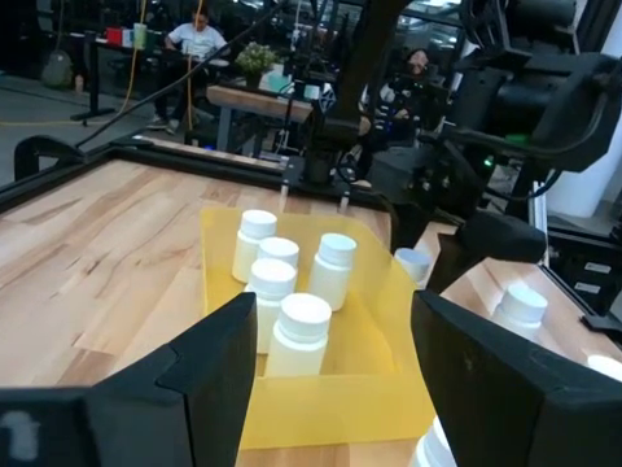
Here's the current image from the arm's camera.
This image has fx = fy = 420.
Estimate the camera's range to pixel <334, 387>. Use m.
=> 0.246
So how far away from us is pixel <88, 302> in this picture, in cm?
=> 35.7
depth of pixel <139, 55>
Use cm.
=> 367.0
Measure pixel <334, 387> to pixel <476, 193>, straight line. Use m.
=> 0.212
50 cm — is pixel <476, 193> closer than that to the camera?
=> yes
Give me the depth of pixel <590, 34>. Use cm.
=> 63.1
